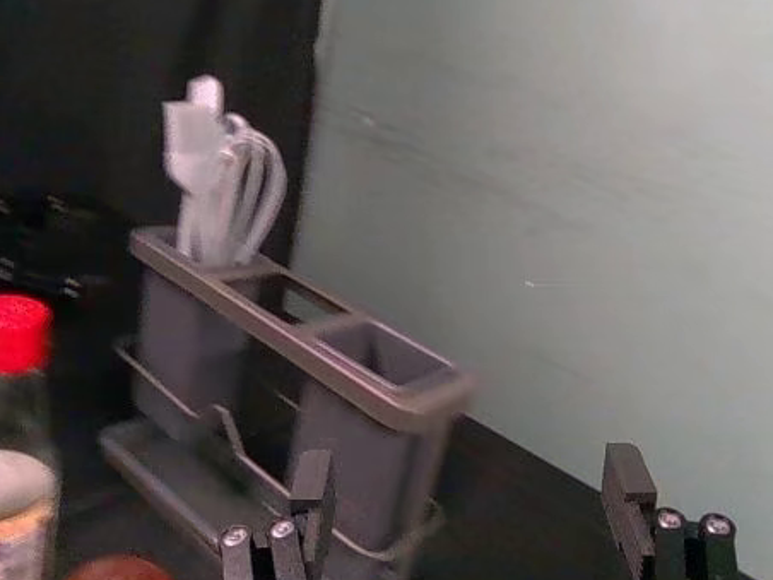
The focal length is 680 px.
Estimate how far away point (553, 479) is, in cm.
55.2
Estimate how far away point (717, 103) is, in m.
0.751
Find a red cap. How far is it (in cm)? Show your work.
Pixel: (4, 329)
Opposite edges: (5, 295), (5, 373)
Size in the image = 373 − 295 = 78 px
True size ≈ 3.3 cm
Distance = focal length × true size / size in the image = 680 × 3.3 / 78 = 28.8 cm
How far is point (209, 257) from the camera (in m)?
0.409
